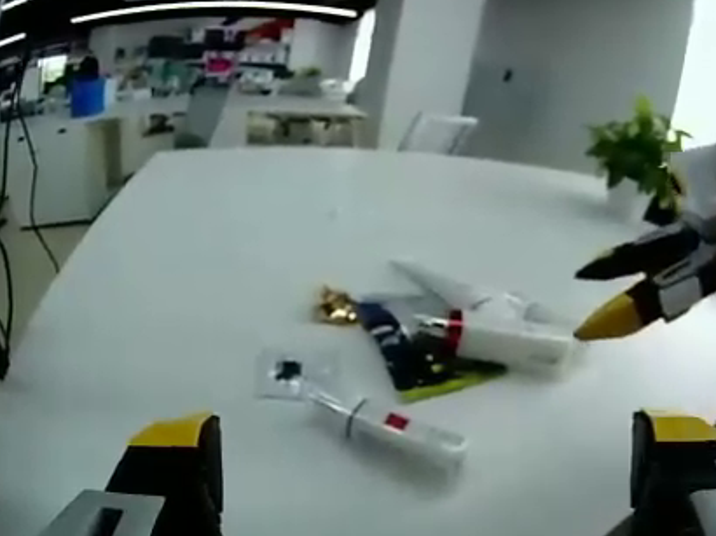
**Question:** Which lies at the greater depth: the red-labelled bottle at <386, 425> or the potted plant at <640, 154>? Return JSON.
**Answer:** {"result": "potted plant"}

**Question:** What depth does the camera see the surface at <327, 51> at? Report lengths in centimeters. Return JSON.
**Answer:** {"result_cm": 549.3}

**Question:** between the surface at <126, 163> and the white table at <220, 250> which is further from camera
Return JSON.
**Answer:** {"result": "surface at <126, 163>"}

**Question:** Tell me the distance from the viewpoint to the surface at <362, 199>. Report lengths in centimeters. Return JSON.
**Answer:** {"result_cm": 72.2}

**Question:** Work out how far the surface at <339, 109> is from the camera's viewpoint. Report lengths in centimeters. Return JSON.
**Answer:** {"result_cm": 253.2}

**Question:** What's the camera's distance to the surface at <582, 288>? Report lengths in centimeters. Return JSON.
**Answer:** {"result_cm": 48.8}

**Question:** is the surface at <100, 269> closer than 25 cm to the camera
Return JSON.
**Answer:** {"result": false}

